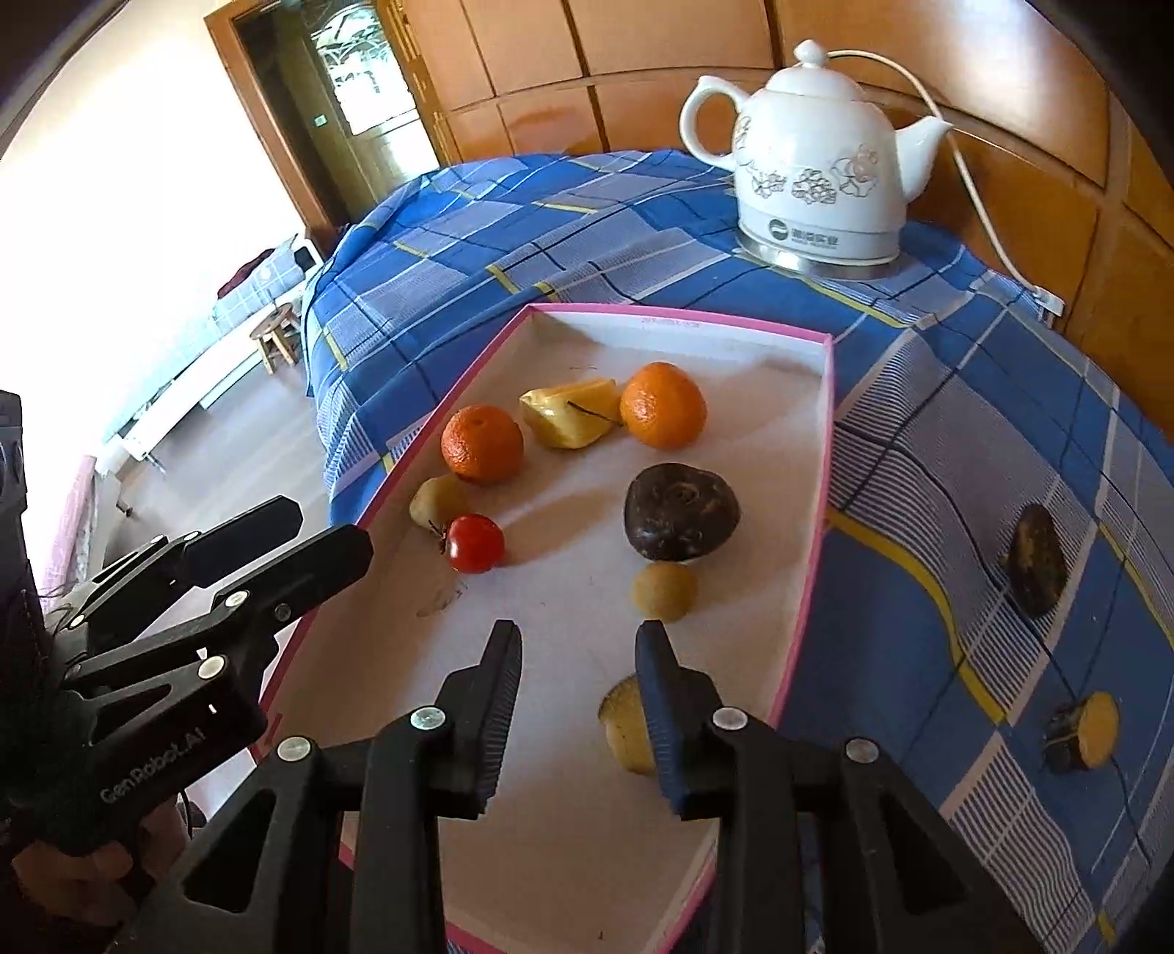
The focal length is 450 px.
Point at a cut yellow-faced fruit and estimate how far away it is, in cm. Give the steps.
Pixel: (569, 415)
Endpoints: (566, 385), (578, 448)
Size in pixels = √((578 − 566)² + (448 − 385)²) = 64 px
True size ≈ 3.1 cm
Depth = focal length × true size / size in pixels = 450 × 3.1 / 64 = 21.8 cm
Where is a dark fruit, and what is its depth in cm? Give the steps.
Pixel: (682, 511)
Endpoints: (624, 512), (739, 512)
Size in pixels = 739 − 624 = 115 px
True size ≈ 4.4 cm
Depth = focal length × true size / size in pixels = 450 × 4.4 / 115 = 17.2 cm
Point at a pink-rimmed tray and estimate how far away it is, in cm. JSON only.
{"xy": [577, 859], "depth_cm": 12.4}
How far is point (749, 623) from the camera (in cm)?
15.7
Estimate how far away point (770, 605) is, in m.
0.16
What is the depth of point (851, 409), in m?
0.20
